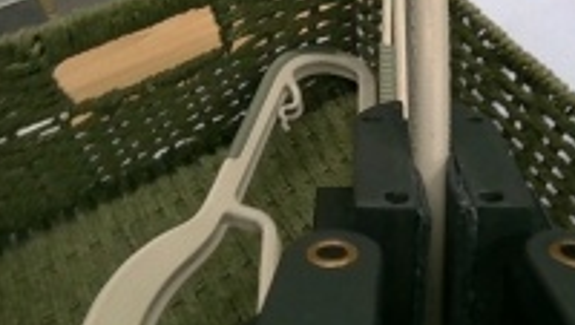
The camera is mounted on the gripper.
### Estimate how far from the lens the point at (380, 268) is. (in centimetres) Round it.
about 7 centimetres

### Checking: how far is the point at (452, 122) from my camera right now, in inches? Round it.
about 4 inches

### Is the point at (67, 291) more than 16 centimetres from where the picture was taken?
yes

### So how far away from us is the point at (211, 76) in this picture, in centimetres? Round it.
about 34 centimetres

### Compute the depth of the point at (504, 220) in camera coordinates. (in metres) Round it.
about 0.08 metres

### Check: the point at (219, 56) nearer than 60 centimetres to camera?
yes

